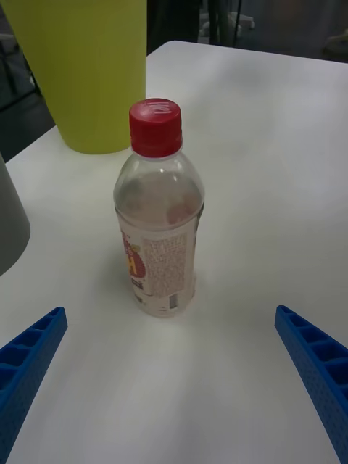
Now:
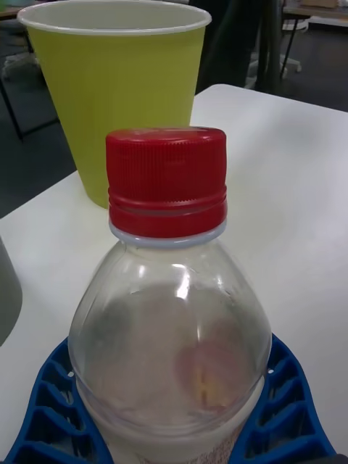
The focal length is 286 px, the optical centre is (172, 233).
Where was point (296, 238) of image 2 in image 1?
[245, 157]
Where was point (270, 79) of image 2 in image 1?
[221, 35]
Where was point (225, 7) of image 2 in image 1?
out of view
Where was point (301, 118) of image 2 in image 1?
[247, 64]
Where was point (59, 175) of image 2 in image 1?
hidden
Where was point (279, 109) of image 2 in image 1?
[227, 58]
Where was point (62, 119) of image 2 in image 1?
[37, 73]
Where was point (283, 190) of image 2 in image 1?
[233, 123]
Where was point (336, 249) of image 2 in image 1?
[276, 160]
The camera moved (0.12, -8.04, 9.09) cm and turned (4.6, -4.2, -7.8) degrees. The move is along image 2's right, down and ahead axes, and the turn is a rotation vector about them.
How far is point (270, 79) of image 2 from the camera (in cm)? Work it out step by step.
Same point in image 1: (221, 35)
Lens distortion: small
Without the rotation = (221, 35) rotated by (-4.6, 4.2, 7.8) degrees = (264, 73)
Parallax in x = 264 - 270 = -6 px, too small to triangulate
Depth by eye ≈ 134.0 cm
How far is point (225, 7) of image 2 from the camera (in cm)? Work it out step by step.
Same point in image 1: out of view, so can't triangulate
Depth by eye ≈ 110.8 cm
